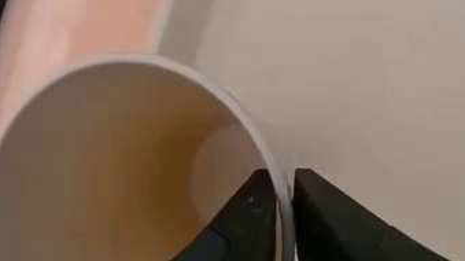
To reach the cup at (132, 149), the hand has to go left.
